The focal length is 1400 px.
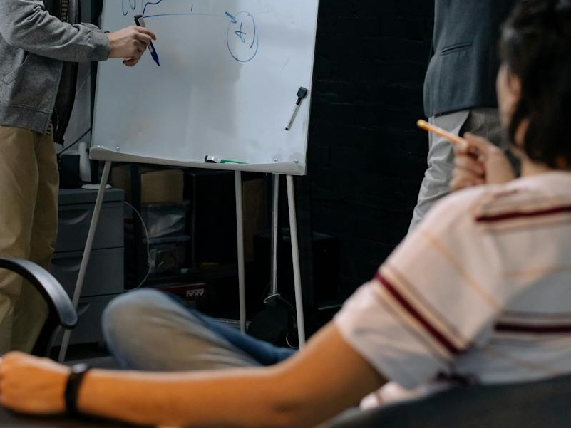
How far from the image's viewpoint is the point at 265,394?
55.4 inches

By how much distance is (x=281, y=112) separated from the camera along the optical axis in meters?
3.99

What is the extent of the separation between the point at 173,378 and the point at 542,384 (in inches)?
15.1

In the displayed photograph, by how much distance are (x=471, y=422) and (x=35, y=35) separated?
2.54m

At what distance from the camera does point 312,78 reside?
13.7 ft

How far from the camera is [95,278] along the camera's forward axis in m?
4.51

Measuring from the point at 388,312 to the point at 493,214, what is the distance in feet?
0.47

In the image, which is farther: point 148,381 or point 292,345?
point 292,345

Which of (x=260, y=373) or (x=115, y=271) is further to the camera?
(x=115, y=271)

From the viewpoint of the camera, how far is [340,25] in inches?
194

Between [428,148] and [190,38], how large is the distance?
32.4 inches

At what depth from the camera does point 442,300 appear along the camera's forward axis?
4.42 ft

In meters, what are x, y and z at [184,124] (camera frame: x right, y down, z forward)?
(-0.30, -0.26, 4.11)

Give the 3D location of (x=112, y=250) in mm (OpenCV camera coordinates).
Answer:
(-559, 117, 4522)

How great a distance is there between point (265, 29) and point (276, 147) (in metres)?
0.34

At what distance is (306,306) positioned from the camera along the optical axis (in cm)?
437

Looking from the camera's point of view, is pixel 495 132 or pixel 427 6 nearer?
pixel 495 132

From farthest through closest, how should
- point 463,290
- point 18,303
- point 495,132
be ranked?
point 18,303 → point 495,132 → point 463,290

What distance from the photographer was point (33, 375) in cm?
153

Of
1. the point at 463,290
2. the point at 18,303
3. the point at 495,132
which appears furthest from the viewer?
the point at 18,303

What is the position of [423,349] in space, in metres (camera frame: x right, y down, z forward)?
(0.13, 0.13, 1.35)

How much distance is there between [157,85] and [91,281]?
0.74 meters

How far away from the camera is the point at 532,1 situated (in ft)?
4.80
